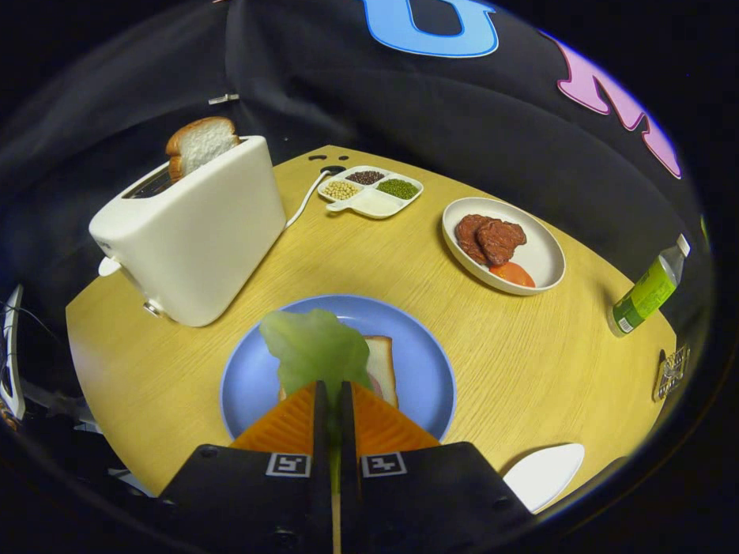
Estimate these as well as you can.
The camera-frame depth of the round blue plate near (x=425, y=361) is 0.221 meters.
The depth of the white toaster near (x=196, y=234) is 0.187 meters.
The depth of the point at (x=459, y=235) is 0.351 meters.
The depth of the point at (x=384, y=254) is 0.337 meters.
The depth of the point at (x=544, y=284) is 0.304 meters.
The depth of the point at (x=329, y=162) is 0.543 meters.
